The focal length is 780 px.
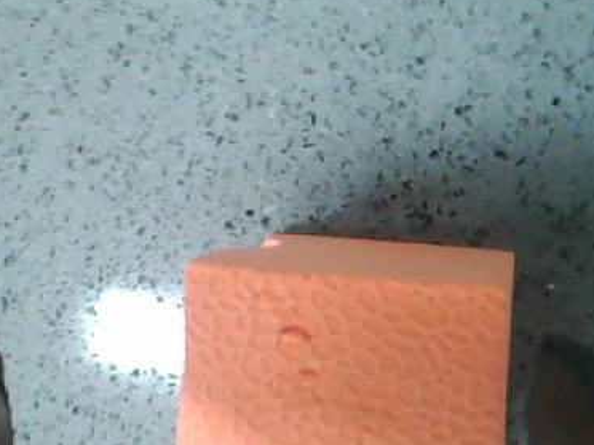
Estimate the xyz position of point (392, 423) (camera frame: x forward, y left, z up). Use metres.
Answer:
(0.141, -0.017, -0.035)

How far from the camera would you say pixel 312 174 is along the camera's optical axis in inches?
8.08

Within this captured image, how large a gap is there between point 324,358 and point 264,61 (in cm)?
9.3

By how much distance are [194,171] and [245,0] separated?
1.88 inches

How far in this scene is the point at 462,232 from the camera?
0.643ft

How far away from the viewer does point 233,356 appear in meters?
0.148

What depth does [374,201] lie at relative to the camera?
201 mm

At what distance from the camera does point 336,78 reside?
202 mm

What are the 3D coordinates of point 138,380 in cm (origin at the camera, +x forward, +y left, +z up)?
(22.1, 4.5, -4.4)

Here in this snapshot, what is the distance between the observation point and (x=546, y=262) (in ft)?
0.628

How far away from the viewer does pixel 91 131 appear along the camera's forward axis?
221 millimetres

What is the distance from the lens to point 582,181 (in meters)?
0.188

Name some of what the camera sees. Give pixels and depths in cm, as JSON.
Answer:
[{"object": "cube", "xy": [345, 407], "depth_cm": 14.3}]

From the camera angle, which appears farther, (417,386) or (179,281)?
(179,281)

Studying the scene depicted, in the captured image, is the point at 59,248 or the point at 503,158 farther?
the point at 59,248

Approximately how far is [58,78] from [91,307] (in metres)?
0.066

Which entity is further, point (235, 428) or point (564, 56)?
point (564, 56)
